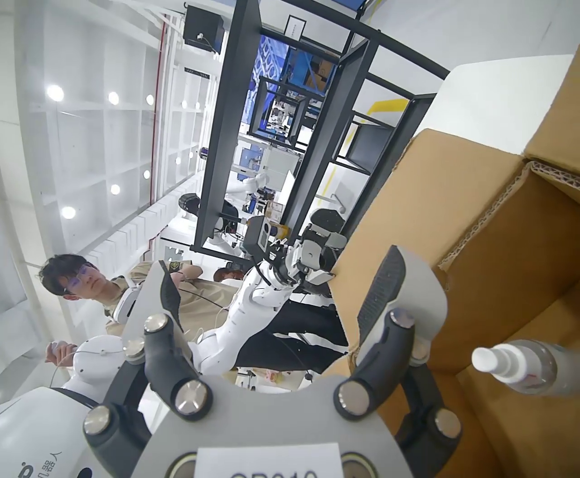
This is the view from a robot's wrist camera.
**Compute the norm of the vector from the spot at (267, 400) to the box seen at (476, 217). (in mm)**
roughly 176 mm

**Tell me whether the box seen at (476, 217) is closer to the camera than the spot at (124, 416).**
no

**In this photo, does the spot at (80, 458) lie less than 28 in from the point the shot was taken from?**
yes

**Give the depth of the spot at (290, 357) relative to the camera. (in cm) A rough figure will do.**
roughly 98 cm

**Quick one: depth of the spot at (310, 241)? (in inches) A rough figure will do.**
roughly 16 in

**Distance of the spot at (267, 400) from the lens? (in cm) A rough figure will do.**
roughly 6 cm

